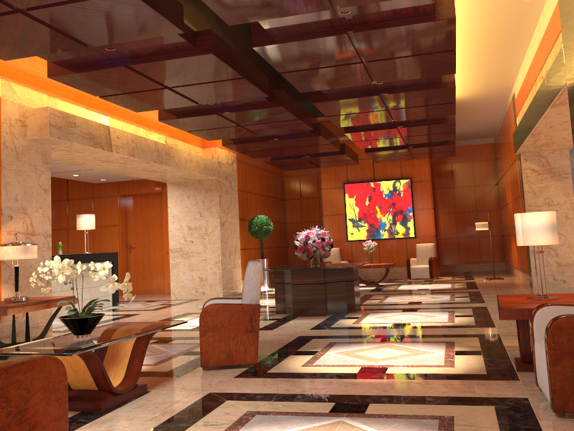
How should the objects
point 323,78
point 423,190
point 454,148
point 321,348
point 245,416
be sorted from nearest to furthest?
point 245,416, point 321,348, point 323,78, point 454,148, point 423,190

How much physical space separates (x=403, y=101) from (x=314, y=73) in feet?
7.76

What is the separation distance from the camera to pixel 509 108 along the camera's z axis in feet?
44.6

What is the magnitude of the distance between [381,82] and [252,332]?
429 cm

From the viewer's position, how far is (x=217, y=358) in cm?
557

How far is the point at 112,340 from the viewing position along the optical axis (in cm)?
433

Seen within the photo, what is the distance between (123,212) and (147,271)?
1.74 m

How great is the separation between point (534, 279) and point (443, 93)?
16.5 ft

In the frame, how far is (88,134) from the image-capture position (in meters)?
9.09

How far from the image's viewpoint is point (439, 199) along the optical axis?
19447 mm

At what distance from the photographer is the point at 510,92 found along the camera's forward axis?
518 inches

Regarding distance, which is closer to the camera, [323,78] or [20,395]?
[20,395]

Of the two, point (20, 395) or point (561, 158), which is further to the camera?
point (561, 158)

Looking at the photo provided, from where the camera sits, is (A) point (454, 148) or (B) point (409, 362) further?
(A) point (454, 148)

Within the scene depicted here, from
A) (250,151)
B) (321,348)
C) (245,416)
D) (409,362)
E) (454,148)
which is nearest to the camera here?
(245,416)

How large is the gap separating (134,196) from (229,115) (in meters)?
7.51

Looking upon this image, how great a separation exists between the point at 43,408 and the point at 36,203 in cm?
590

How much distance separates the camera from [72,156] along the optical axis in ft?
32.3

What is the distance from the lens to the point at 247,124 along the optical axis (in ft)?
35.2

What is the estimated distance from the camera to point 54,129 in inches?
327

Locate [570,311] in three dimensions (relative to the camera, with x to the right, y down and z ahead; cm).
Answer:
(194, 65, 420)

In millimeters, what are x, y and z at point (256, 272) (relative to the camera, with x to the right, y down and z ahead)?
(-290, 531, 5738)

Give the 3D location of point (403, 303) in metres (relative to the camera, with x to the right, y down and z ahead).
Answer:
(2.02, 1.52, 10.61)
